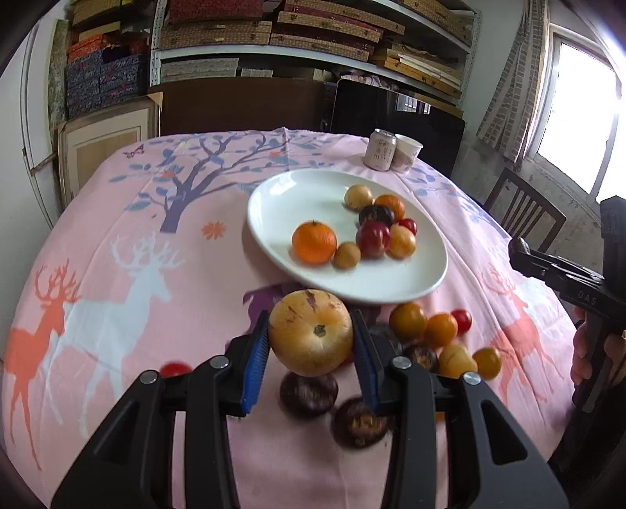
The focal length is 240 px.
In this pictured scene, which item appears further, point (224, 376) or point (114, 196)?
point (114, 196)

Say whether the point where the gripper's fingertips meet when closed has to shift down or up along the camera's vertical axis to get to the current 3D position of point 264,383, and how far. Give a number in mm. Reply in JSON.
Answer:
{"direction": "down", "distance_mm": 62}

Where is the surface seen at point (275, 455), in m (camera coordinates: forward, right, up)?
(0.124, -0.023, -0.136)

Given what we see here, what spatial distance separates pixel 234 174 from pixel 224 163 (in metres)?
0.058

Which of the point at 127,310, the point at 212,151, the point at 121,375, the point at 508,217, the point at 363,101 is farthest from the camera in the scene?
the point at 363,101

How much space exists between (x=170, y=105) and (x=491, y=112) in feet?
6.132

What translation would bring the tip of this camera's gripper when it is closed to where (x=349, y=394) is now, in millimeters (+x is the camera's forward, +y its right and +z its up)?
(38, 32, -74)

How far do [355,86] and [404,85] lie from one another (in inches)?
18.62

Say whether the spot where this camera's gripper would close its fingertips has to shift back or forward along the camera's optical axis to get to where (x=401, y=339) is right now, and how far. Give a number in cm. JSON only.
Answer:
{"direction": "forward", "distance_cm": 6.6}

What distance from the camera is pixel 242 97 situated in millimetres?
946

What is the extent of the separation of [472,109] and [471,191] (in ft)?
2.053

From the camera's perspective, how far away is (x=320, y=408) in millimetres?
142

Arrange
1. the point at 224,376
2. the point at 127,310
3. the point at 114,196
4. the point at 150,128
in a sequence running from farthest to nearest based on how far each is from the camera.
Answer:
the point at 150,128, the point at 114,196, the point at 127,310, the point at 224,376

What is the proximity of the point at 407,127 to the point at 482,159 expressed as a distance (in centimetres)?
62.4

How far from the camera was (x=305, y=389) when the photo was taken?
0.150 meters

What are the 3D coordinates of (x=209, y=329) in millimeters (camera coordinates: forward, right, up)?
(189, -86, -62)

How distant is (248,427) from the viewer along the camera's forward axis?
0.448 feet

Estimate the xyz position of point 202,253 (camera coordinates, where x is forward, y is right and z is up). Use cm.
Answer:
(24.9, -11.8, 0.5)

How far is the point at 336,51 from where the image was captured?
0.891 meters

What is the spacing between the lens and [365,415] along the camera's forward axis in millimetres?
139

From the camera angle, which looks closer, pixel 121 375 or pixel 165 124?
pixel 121 375

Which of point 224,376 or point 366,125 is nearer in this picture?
point 224,376

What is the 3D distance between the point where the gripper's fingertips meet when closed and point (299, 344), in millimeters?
36

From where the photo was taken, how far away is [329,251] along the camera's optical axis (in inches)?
9.50

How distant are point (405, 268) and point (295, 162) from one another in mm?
316

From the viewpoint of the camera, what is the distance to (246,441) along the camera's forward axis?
0.128m

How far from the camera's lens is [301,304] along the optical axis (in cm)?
10.2
